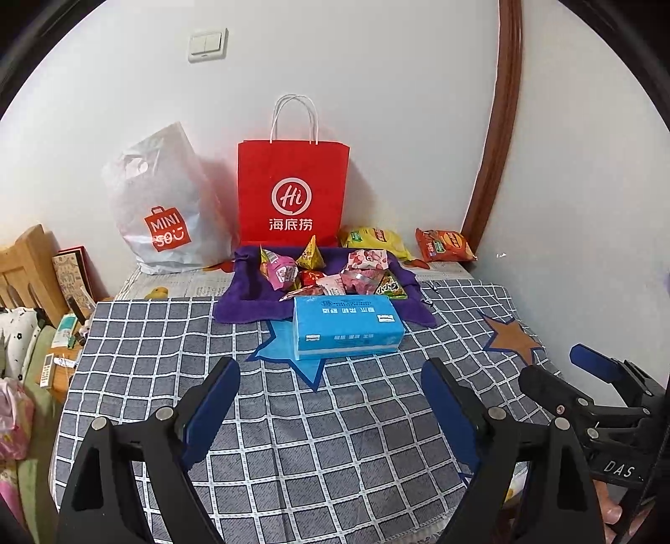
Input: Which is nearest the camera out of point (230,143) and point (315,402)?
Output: point (315,402)
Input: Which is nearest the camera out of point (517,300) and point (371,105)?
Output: point (371,105)
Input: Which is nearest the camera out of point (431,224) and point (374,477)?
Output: point (374,477)
